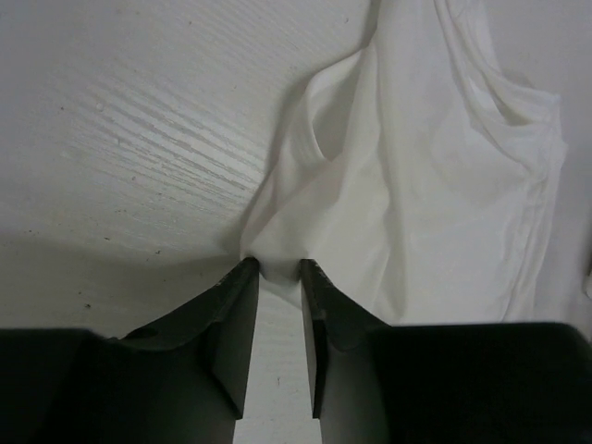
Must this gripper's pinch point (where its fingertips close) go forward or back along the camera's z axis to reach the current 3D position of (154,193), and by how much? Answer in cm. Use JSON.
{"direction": "back", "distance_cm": 2.1}

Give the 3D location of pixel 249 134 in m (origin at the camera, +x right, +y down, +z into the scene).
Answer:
(-0.016, -0.038, 0.147)

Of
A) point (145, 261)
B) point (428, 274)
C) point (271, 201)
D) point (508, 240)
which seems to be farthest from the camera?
point (508, 240)

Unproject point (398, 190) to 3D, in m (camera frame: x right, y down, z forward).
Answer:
(0.062, -0.021, 0.206)

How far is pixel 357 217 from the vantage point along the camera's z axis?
0.19m

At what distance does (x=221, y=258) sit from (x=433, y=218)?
0.15m

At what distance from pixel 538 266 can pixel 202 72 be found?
394 mm

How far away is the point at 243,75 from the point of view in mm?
141

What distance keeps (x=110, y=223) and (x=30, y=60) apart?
0.170ft

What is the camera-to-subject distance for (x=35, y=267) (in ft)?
0.36

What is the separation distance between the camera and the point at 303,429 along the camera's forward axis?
19.9 cm

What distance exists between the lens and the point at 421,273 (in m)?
0.24

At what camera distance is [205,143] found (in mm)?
137

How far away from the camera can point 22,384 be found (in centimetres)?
3.1

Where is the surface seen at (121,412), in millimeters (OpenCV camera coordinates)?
(-20, 22, 43)

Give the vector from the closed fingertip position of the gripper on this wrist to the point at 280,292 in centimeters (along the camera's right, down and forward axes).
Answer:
(0.1, 1.4, 2.1)

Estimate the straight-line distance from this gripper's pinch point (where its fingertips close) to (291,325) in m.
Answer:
0.04

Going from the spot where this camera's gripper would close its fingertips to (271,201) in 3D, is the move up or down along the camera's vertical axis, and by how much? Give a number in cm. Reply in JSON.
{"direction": "up", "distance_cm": 2.8}

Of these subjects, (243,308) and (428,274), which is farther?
(428,274)

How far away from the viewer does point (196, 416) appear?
0.07 m

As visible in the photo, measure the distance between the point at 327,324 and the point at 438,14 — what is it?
209 mm

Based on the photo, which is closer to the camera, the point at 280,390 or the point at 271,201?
the point at 271,201

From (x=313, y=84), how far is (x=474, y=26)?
14.5 centimetres

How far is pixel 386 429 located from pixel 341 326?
4.3 cm

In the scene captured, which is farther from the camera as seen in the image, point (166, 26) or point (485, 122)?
point (485, 122)

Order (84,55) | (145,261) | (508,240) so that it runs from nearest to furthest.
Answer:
(84,55), (145,261), (508,240)

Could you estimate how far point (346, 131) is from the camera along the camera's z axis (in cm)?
17.7
